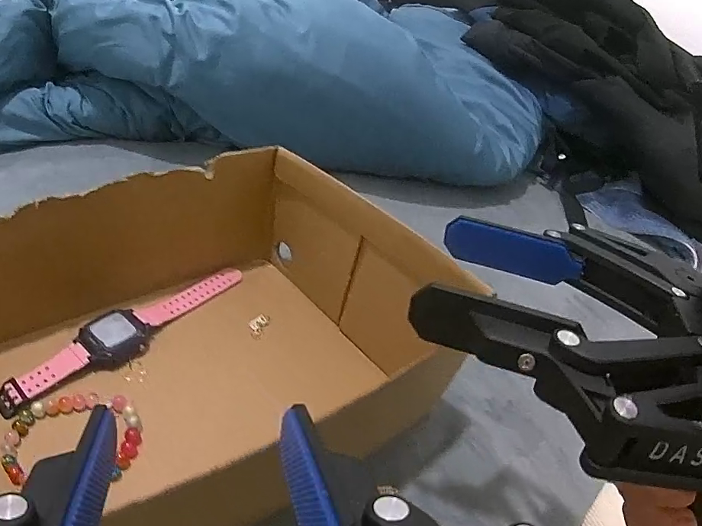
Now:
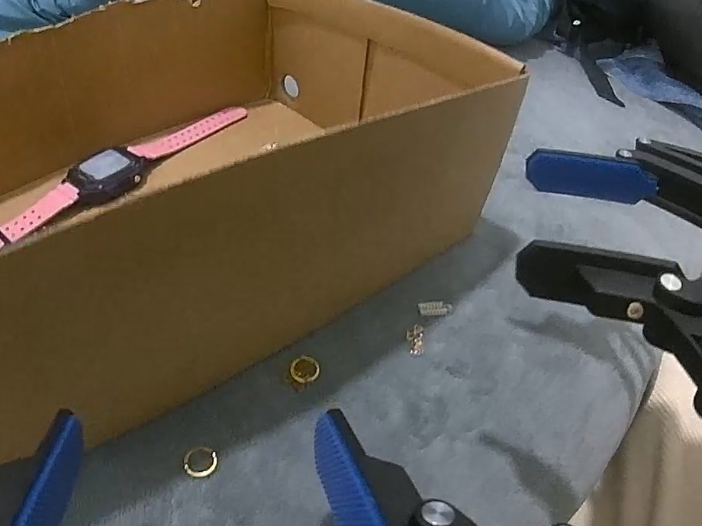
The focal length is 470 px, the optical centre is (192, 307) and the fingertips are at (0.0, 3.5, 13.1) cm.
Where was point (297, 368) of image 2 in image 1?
out of view
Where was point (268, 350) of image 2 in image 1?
[244, 524]
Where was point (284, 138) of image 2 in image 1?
[272, 313]
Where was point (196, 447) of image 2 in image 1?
out of view
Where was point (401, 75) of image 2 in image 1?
[385, 279]
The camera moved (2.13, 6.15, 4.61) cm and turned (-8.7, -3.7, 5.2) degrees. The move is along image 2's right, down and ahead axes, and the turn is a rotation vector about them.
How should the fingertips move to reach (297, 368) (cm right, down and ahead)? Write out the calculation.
Match in image 1: out of view, so can't triangulate
Estimated depth ≈ 20.2 cm
Right of the camera = (x − centre x) × depth ÷ focal length = (297 − 192) × 20.2 ÷ 470 = 4.5 cm
Down from the camera = (y − centre y) × depth ÷ focal length = (368 − 307) × 20.2 ÷ 470 = 2.6 cm
From the fingertips = (right, down, depth) − fingertips = (4.5, 2.6, 20.2) − (0.0, 3.5, 13.1) = (4.5, -0.9, 7.1) cm
Between the fingers? no
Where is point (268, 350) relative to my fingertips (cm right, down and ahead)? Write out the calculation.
Match in image 1: (244, 524)
Lens distortion: too large to triangulate
Estimated depth ≈ 20.1 cm
Right of the camera = (x − centre x) × depth ÷ focal length = (268 − 192) × 20.1 ÷ 470 = 3.3 cm
Down from the camera = (y − centre y) × depth ÷ focal length = (350 − 307) × 20.1 ÷ 470 = 1.8 cm
From the fingertips = (right, down, depth) − fingertips = (3.3, 1.8, 20.1) − (0.0, 3.5, 13.1) = (3.3, -1.7, 7.0) cm
Between the fingers? no
